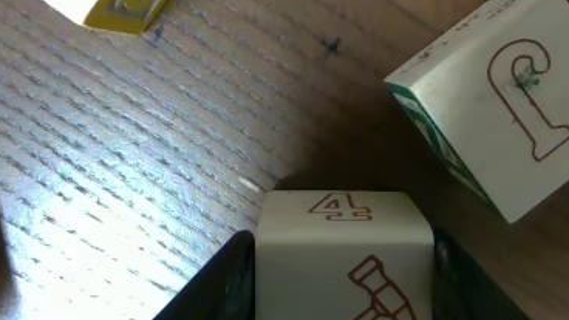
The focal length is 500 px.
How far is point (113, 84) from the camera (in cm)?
10.9
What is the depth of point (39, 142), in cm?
10.9
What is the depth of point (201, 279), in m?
0.073
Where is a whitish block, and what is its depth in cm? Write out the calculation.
Position in the image: (342, 240)
Endpoints: (255, 280), (432, 280)
Size in pixels = 432 - 255 = 177 px
Real size ≈ 2.9 cm
Distance = focal length · real size / size in pixels = 500 · 2.9 / 177 = 8.2 cm
